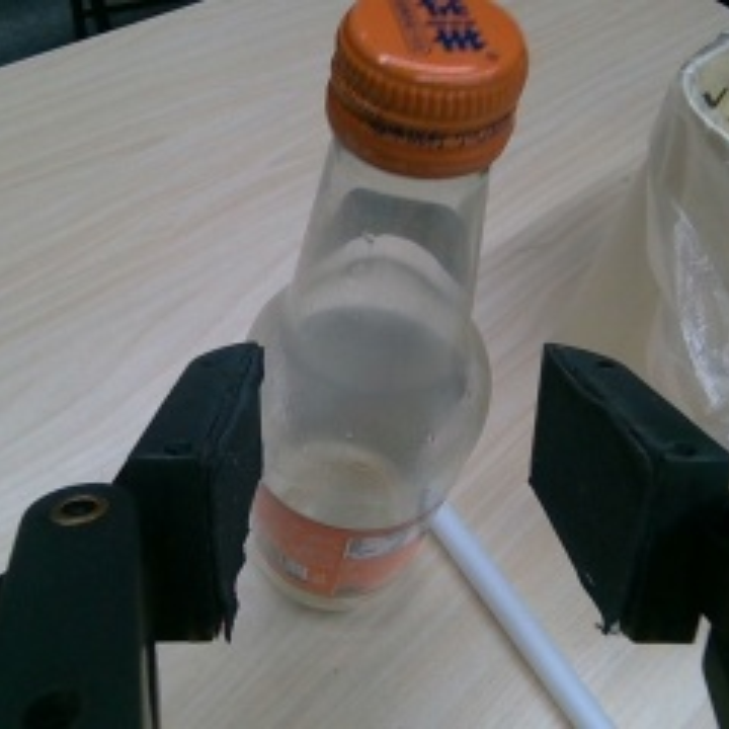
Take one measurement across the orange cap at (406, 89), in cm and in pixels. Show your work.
True span ~ 2.6 cm
Edge pixels: (329, 89), (520, 89)
Span in pixels = 520 - 329 = 191 px
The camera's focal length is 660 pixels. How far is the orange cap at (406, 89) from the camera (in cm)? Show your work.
Depth = focal length * true span / span in pixels = 660 * 2.6 / 191 = 9.0 cm
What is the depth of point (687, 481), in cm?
7.2
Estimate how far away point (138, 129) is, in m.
0.386
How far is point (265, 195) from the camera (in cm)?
36.4
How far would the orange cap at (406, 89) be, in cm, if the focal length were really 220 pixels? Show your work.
Depth = focal length * true span / span in pixels = 220 * 2.6 / 191 = 3.0 cm
